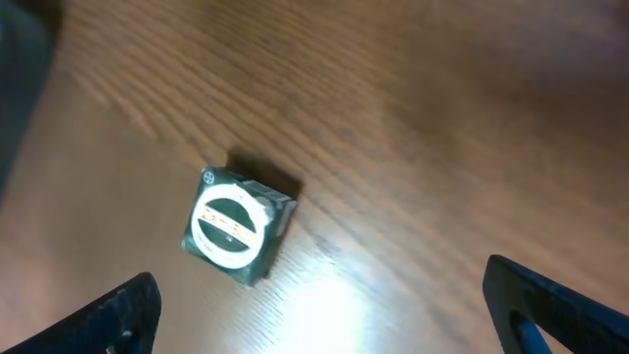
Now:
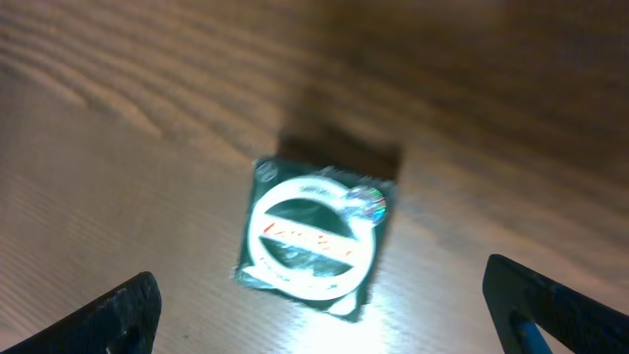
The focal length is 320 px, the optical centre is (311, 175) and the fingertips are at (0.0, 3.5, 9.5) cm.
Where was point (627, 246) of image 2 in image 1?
[426, 266]
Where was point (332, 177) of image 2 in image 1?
[247, 188]
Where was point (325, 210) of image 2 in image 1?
[240, 209]
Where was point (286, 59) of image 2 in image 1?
[241, 101]
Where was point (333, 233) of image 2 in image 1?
[242, 225]
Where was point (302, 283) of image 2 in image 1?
[219, 254]
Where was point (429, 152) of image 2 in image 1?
[320, 182]
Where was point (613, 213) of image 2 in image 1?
[422, 244]
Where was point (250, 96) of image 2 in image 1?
[215, 122]
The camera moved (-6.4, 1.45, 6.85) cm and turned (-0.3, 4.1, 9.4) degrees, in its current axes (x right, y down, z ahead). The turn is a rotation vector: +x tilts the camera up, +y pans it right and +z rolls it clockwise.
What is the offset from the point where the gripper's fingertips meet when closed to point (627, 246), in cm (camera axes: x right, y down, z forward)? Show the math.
In image 1: (426, 266)
Lens distortion: small
Without the rotation = (426, 266) rotated by (0.3, -4.1, -9.4) degrees = (413, 244)
Disparity in x = 413 − 627 = -214 px
Pixels from centre = 413 − 311 = 102 px
Depth = (focal length × move right − pixels from centre × move ahead) ÷ disparity = (320 × (-6.4) − 102 × 6.85) ÷ (-214) = (-2048 − 698.7) ÷ (-214) = -2746.7 ÷ (-214) = 12.8 cm
Right of the camera ≈ 12.8 cm
Down from the camera ≈ 2.9 cm
Offset = (right, down, depth) − fingertips = (12.8, 2.9, 12.8) − (0.0, 3.5, 9.5) = (12.8, -0.6, 3.3) cm
Between the fingers? no
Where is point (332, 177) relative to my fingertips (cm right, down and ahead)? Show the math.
In image 1: (247, 188)
Lens distortion: small
Without the rotation = (247, 188) rotated by (0.3, -4.1, -9.4) degrees = (226, 199)
Disparity in x = 226 − 332 = -106 px
Pixels from centre = 226 − 311 = -85 px
Depth = (focal length × move right − pixels from centre × move ahead) ÷ disparity = (320 × (-6.4) − (-85) × 6.85) ÷ (-106) = (-2048 − (-582.25)) ÷ (-106) = -1465.75 ÷ (-106) = 13.8 cm
Right of the camera = (x − centre x) × depth ÷ focal length = (332 − 311) × 13.8 ÷ 320 = 0.9 cm
Down from the camera = (y − centre y) × depth ÷ focal length = (177 − 175) × 13.8 ÷ 320 = 0.1 cm
Offset = (right, down, depth) − fingertips = (0.9, 0.1, 13.8) − (0.0, 3.5, 9.5) = (0.9, -3.4, 4.3) cm
Between the fingers? no
